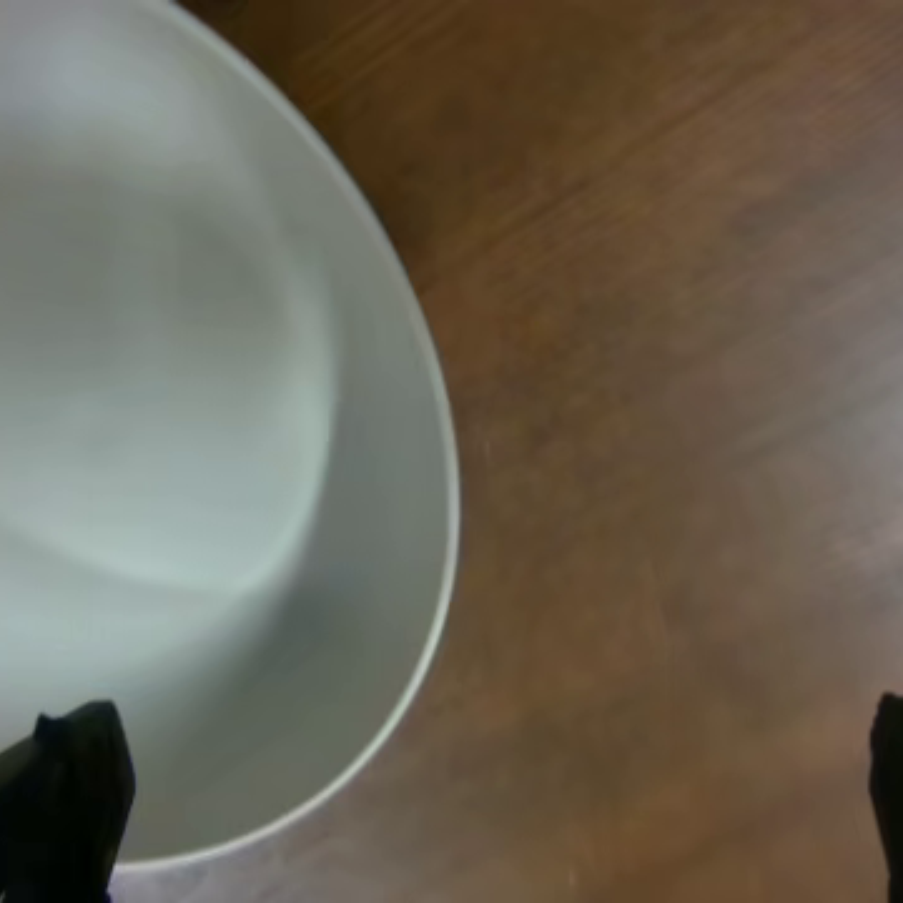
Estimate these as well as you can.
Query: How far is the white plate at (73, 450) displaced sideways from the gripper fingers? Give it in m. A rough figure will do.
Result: Left 0.11 m.
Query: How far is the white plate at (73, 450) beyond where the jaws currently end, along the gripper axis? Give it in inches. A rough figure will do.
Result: 5 in.
